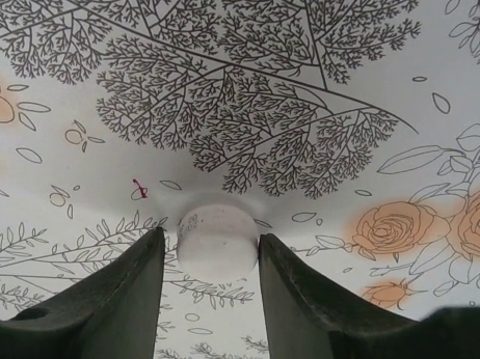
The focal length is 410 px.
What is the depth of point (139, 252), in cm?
11.7
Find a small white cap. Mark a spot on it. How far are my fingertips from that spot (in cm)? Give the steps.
Where the fingertips would meet: at (210, 239), depth ≈ 14.9 cm
Small white cap: at (218, 236), depth ≈ 14.0 cm
Ahead = object depth − fingertip depth = 14.0 − 14.9 = -0.9 cm
Right of the fingertips ≈ 0.3 cm
Down from the fingertips ≈ -0.2 cm
Distance = √(ahead² + right² + down²) = √((-0.9)² + 0.3² + (-0.2)²) = 1.0 cm
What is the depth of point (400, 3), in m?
0.105
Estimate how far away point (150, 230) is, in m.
0.142
